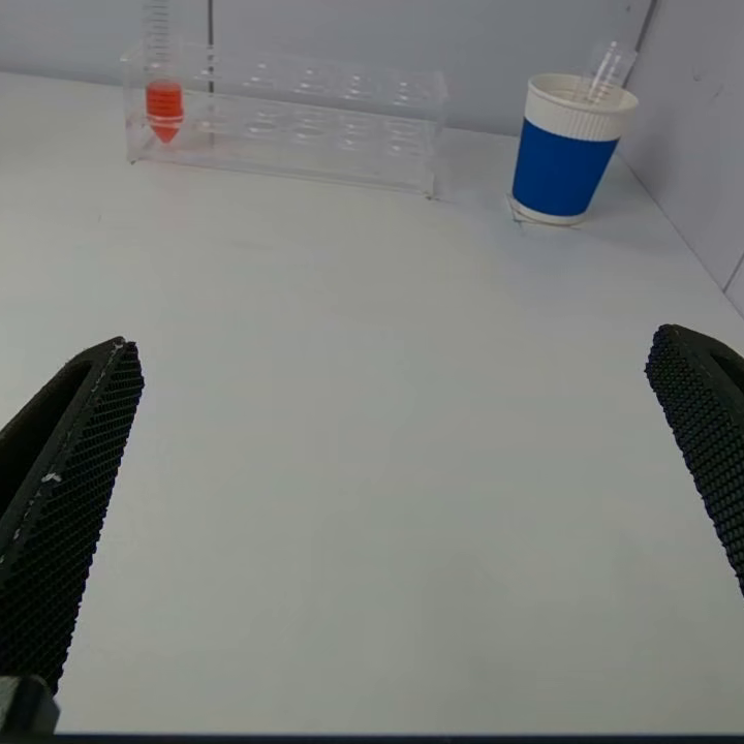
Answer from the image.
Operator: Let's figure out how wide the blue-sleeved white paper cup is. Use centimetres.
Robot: Just about 6.3 cm.
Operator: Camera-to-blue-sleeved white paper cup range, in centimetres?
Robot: 45.2 cm, roughly.
